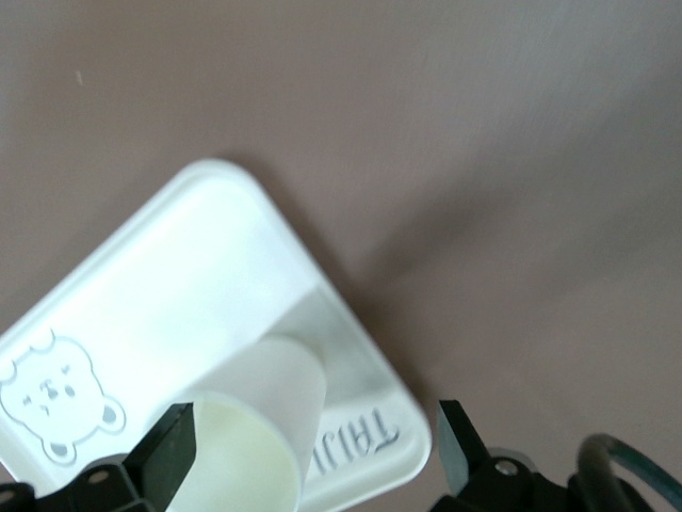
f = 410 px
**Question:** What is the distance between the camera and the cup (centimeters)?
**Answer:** 18 cm.

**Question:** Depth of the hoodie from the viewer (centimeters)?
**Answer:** No hoodie in view.

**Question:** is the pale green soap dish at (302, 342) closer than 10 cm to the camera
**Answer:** Not in view.

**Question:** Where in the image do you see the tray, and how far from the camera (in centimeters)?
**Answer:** (193, 268), 25 cm

